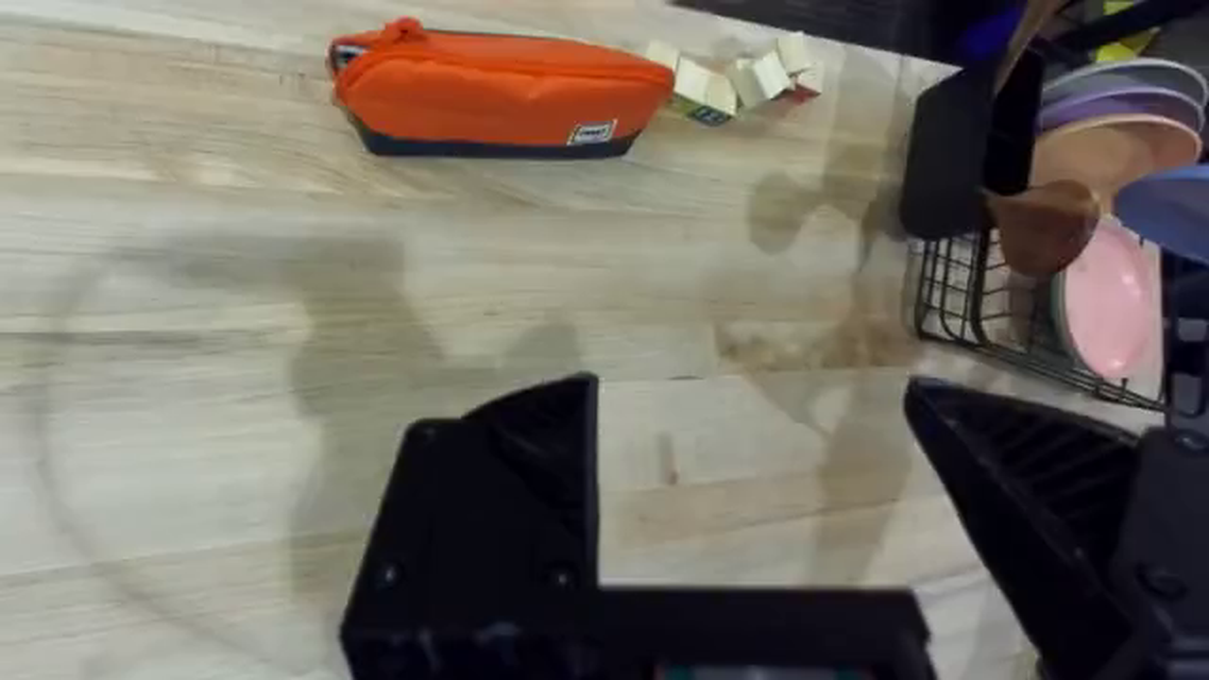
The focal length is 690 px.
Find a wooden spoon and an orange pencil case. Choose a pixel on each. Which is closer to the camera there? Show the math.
Wooden spoon: pixel (1047, 218), depth ≈ 47.7 cm
Orange pencil case: pixel (484, 95), depth ≈ 43.1 cm
Comparison: 43.1 < 47.7
Closer to the camera: orange pencil case
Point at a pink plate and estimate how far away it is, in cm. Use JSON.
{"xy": [1109, 301], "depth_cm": 80.3}
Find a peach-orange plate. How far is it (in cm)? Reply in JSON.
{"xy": [1102, 152], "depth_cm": 68.0}
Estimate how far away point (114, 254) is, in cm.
41.6
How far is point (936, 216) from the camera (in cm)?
61.7
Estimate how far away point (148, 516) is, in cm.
42.1
